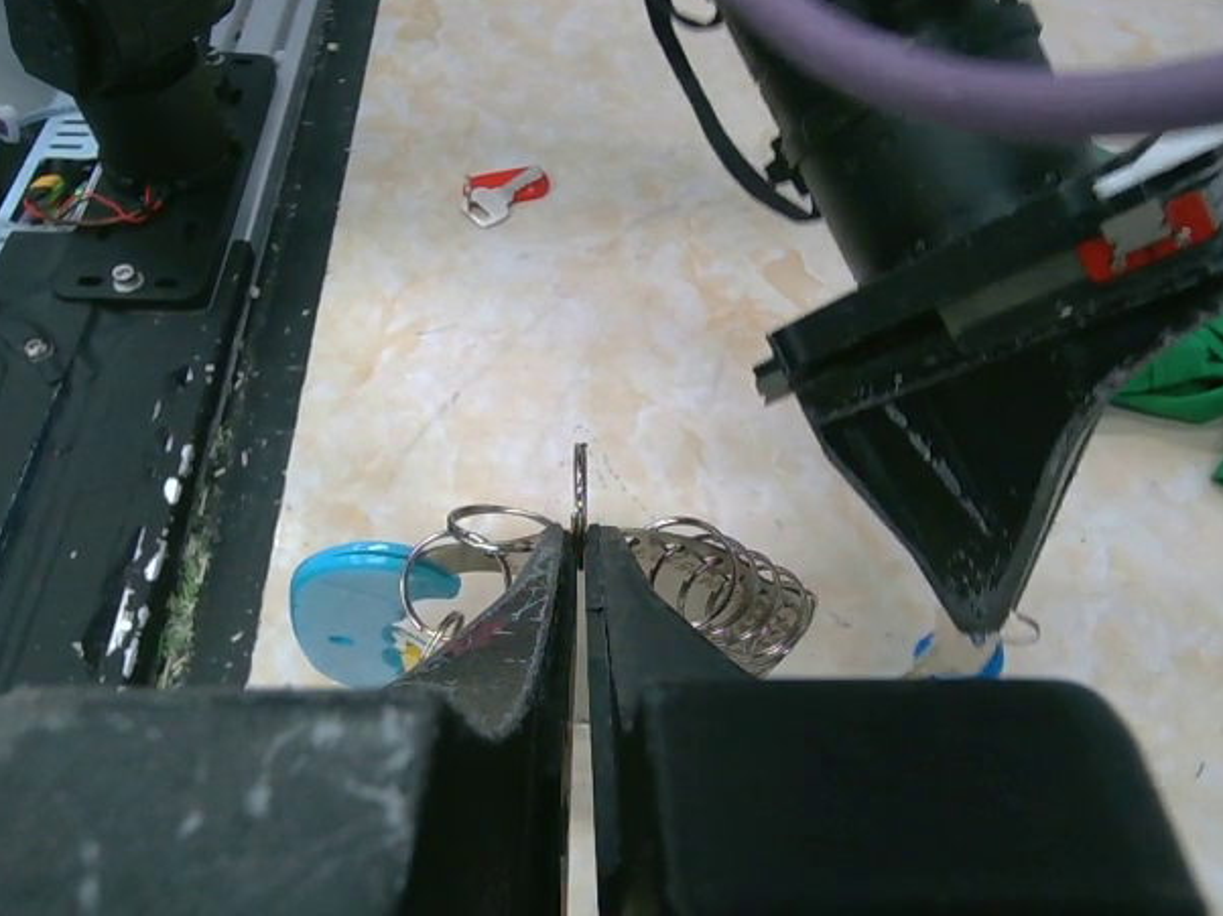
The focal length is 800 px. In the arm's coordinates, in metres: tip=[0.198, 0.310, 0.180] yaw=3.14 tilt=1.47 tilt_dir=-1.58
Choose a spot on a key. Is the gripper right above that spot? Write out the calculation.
Key: at (484, 206)
Going straight down, the gripper lands at: (548, 749)
Gap right in the picture ≈ -0.045 m
Gap up in the picture ≈ 0.279 m
Picture right, in the arm's axes = (cos(yaw), sin(yaw)) = (cos(3.14), sin(3.14)) = (-1.000, 0.002)
Picture up, in the arm's axes = (-sin(yaw), cos(yaw)) = (-0.002, -1.000)
Move = gap right · picture right + gap up · picture up = -0.045 · (-1.000, 0.002) + 0.279 · (-0.002, -1.000) = (0.044, -0.279) m
Goal = tip + move = (0.198, 0.310) + (0.044, -0.279) = (0.242, 0.031) m
Distance to move = √(0.044² + (-0.279)²) = 0.282 m
Lined up (within 0.02 m)? 0.282 ≥ 0.02, so no
